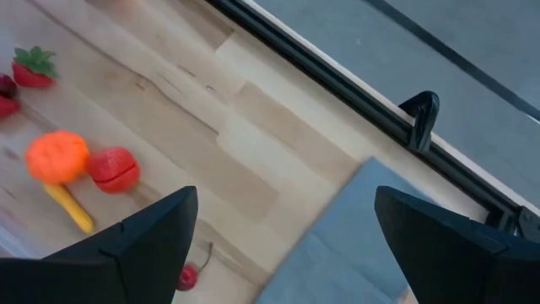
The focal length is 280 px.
State whether the fingertips appear to the right or left of the red round fruit at 113,170 in the image.
A. right
B. left
A
To line up with the red cherry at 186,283, does the gripper go right or left?
A. left
B. right
A
Should the gripper go up or down in the frame to retreat from the red cherry?
A. down
B. up
B
Please state whether the red round fruit at 113,170 is down or up from the red cherry in the image frame.
A. down
B. up
B
